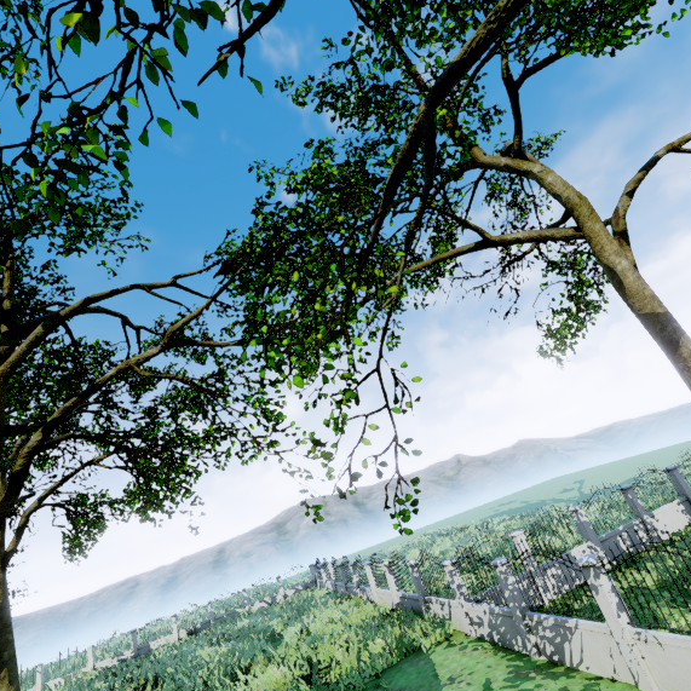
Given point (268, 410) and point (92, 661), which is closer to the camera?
point (268, 410)

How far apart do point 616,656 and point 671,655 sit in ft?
4.43

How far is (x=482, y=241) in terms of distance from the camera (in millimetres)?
18661

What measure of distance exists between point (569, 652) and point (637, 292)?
11.6m

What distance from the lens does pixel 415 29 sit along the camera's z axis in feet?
31.5

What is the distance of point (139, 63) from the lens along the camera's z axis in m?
2.98

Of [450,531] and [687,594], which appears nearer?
[687,594]

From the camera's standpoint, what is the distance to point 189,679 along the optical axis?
1745cm

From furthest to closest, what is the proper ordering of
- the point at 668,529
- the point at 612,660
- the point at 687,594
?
1. the point at 668,529
2. the point at 687,594
3. the point at 612,660

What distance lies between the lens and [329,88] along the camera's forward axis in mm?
20459

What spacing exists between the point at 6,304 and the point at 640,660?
22702 millimetres

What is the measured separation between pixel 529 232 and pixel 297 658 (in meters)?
20.6

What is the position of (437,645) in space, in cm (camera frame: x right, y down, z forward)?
(311, 1017, 1266)

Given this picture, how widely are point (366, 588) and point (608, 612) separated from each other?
17592 mm

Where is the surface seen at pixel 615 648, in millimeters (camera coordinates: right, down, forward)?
(5623, 6317, 7757)

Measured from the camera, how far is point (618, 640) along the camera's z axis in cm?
753

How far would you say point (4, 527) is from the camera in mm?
26185

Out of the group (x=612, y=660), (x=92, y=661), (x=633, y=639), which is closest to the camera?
(x=633, y=639)

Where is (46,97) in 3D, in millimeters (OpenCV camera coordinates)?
(-2179, -1800, 2924)

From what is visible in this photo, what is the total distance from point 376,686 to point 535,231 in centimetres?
1776

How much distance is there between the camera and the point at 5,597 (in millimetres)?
24473

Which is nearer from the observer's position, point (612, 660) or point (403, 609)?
point (612, 660)

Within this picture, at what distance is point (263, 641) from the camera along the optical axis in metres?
20.2
